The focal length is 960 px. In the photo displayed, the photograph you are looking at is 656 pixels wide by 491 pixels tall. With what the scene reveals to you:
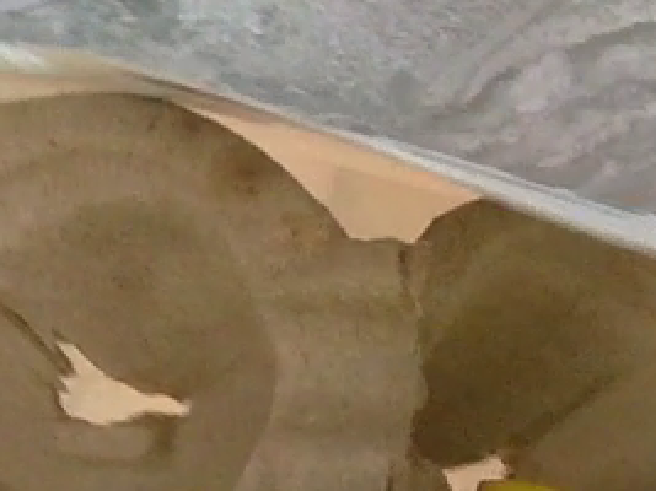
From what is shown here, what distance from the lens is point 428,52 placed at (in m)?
0.344

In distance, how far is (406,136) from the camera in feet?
1.147

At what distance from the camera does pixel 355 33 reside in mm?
354

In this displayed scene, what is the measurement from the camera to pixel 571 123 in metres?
0.326

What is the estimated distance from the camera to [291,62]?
364 mm

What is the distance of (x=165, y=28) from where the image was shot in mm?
384

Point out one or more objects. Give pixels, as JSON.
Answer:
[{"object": "brown pulp cup carrier", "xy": [330, 322]}]

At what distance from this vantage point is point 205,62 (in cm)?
37.8
